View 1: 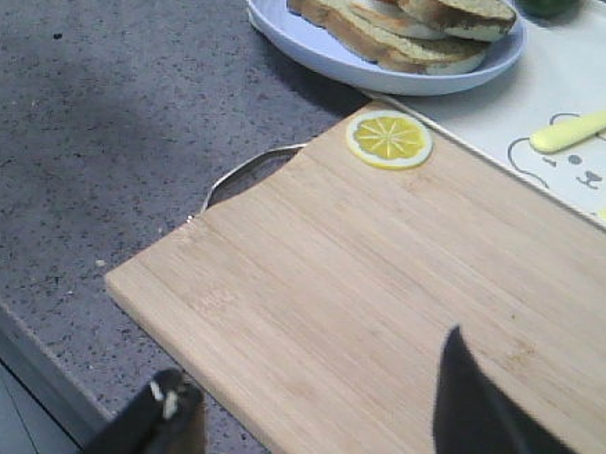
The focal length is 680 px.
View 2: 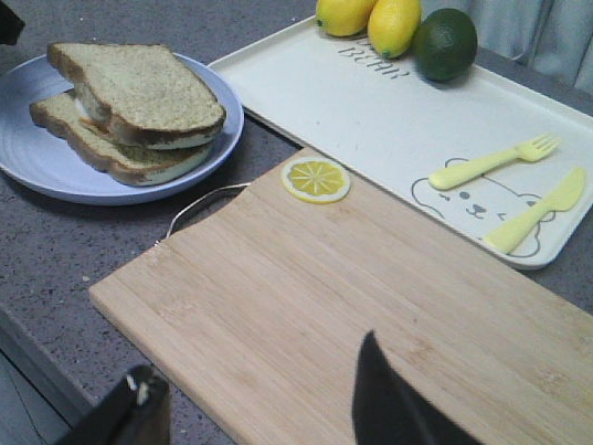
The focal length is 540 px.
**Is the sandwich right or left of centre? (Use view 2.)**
left

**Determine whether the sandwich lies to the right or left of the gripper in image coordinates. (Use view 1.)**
right

